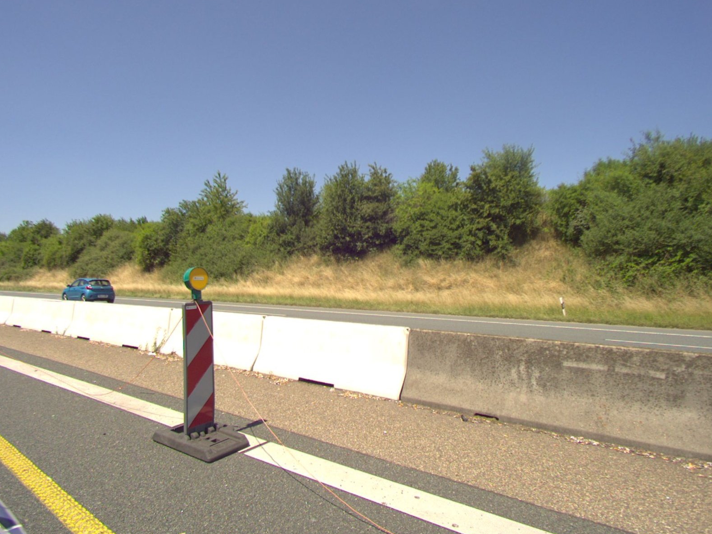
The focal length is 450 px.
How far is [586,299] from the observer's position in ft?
72.9

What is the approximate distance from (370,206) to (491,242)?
9517 millimetres

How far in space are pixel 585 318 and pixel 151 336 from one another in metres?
17.2

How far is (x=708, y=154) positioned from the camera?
24.2m

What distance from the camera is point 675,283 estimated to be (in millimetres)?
20837

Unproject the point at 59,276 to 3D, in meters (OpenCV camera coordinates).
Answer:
(-42.25, 1.29, 61.91)

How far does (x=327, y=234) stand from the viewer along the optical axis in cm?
3483

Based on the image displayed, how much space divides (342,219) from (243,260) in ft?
34.0

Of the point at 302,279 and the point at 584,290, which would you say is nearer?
the point at 584,290

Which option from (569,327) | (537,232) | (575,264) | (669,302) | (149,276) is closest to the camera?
(569,327)

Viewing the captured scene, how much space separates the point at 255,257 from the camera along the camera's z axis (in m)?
38.9

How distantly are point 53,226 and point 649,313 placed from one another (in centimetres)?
8519

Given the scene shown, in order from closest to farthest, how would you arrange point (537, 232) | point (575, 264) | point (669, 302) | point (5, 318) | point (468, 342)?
point (468, 342) → point (5, 318) → point (669, 302) → point (575, 264) → point (537, 232)

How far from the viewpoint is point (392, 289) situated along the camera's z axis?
1164 inches

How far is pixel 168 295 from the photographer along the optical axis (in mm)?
37046

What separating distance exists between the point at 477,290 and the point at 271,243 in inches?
805

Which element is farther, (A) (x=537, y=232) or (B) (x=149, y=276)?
(B) (x=149, y=276)

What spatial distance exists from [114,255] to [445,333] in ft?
174

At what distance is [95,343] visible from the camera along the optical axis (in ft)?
29.9

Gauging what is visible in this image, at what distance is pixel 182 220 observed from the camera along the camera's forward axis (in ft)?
162

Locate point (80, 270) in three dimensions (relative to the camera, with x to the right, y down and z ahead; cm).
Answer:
(-3535, 50, 5596)

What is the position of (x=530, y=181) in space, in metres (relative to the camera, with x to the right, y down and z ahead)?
(11.25, -5.36, 29.66)

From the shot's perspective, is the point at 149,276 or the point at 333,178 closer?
the point at 333,178
